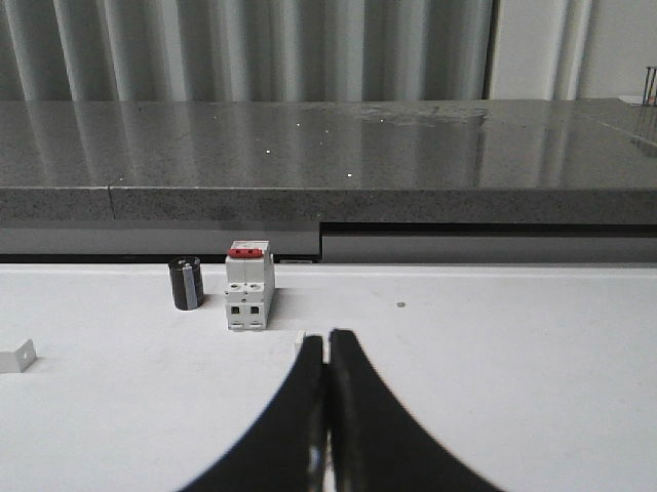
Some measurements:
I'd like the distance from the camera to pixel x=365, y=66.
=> Close to 102.3 cm.
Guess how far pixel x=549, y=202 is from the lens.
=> Roughly 53.8 cm from the viewpoint.
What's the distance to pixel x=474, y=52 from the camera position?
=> About 104.4 cm from the camera.
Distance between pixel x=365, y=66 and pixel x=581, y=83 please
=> roughly 46.0 cm
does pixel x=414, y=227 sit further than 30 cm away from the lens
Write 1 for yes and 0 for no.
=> 1
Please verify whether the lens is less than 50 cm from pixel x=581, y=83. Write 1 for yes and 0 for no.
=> 0
